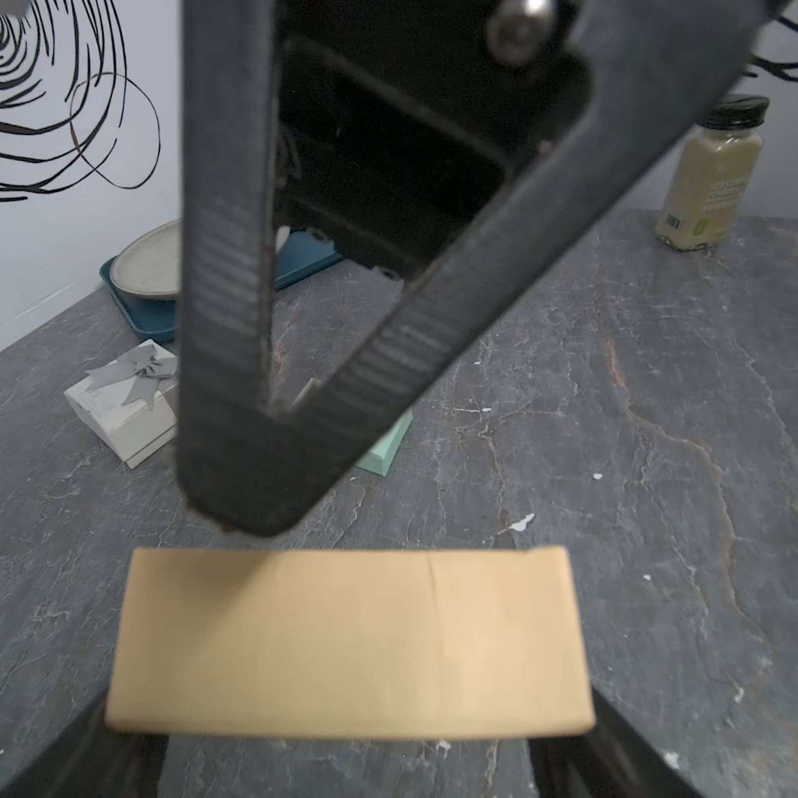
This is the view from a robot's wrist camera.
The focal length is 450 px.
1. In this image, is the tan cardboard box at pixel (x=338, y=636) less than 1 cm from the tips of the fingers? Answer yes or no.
no
